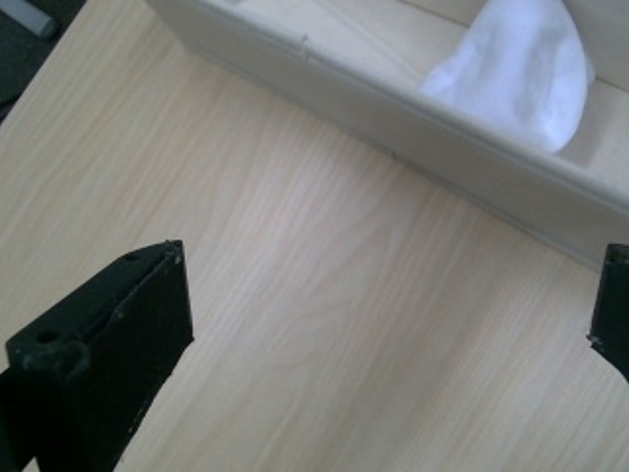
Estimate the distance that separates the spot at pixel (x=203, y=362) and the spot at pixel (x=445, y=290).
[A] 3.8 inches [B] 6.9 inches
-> [B] 6.9 inches
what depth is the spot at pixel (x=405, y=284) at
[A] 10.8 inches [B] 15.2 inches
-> [A] 10.8 inches
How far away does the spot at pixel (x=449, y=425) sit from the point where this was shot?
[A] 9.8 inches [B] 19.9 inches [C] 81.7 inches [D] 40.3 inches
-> [A] 9.8 inches
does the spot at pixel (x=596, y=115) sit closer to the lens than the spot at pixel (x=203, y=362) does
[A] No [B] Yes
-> [B] Yes
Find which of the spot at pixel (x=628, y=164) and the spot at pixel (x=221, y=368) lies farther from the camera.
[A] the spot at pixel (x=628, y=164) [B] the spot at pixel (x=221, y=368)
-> [B] the spot at pixel (x=221, y=368)
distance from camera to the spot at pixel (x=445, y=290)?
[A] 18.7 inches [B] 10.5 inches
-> [B] 10.5 inches
